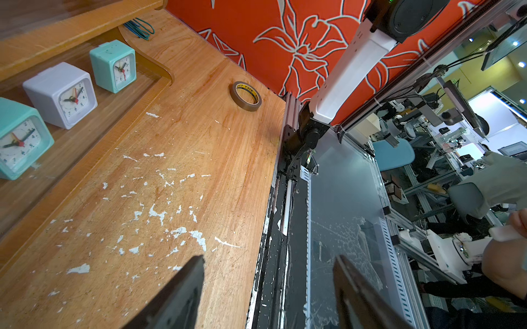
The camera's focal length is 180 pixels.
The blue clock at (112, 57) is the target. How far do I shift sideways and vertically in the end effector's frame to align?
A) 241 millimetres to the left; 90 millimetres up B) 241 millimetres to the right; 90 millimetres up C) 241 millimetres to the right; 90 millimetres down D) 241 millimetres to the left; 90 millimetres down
A
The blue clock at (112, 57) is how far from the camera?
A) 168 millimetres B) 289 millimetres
B
